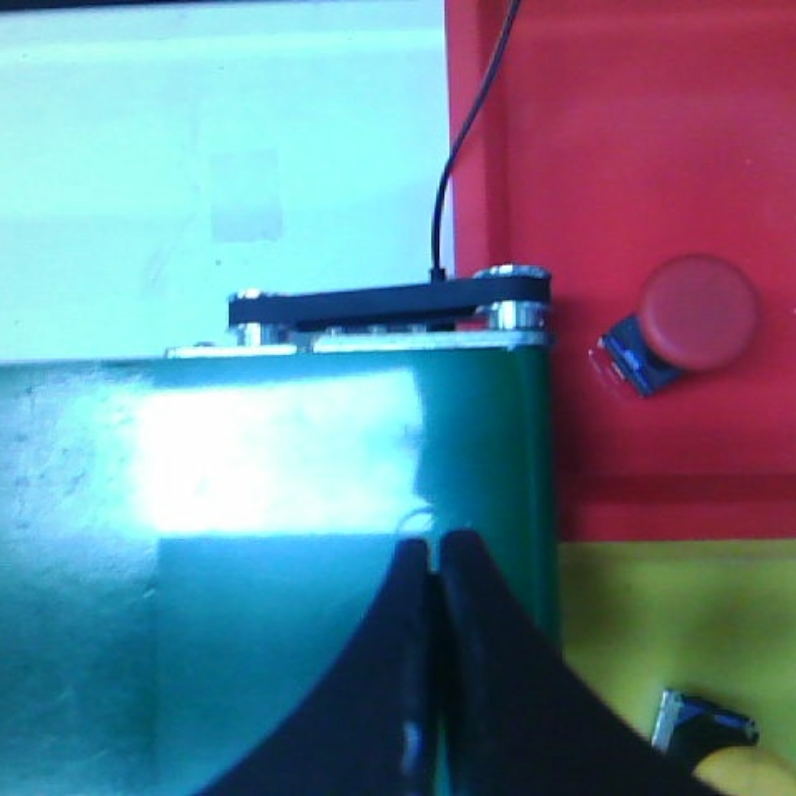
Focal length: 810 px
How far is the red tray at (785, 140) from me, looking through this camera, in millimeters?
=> 344 millimeters, roughly.
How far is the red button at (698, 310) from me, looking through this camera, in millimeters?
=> 258 millimeters, roughly.
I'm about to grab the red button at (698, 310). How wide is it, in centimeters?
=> Around 3.7 centimeters across.
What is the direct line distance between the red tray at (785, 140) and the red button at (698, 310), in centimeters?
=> Straight line: 13.2 centimeters.
